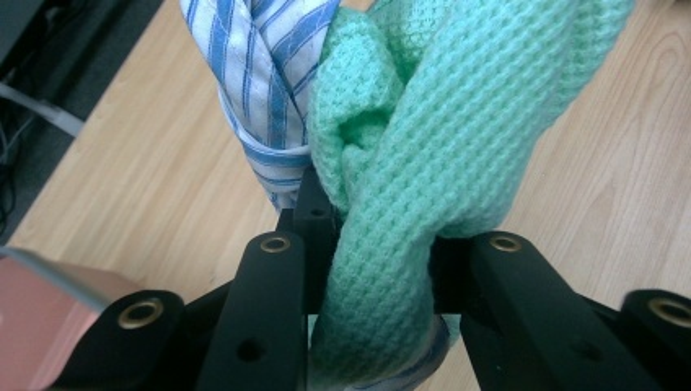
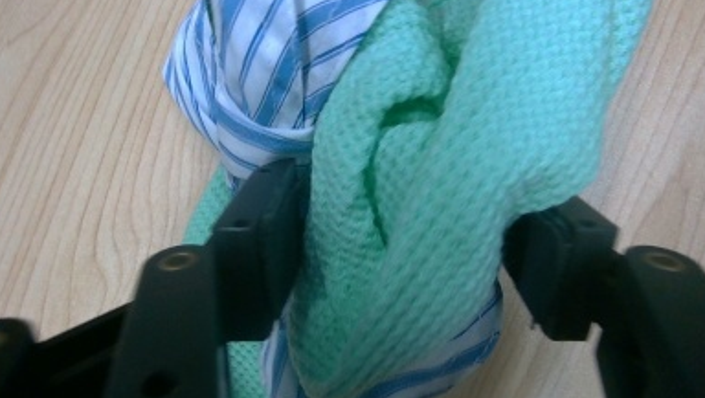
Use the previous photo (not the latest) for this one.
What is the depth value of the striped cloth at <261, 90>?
roughly 89 millimetres
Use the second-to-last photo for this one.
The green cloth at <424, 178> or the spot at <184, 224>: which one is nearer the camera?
the green cloth at <424, 178>
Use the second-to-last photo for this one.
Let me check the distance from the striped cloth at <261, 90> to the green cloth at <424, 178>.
roughly 47 millimetres
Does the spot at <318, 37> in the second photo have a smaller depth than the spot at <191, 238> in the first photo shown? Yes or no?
yes
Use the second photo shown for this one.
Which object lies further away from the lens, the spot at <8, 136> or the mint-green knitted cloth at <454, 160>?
the spot at <8, 136>
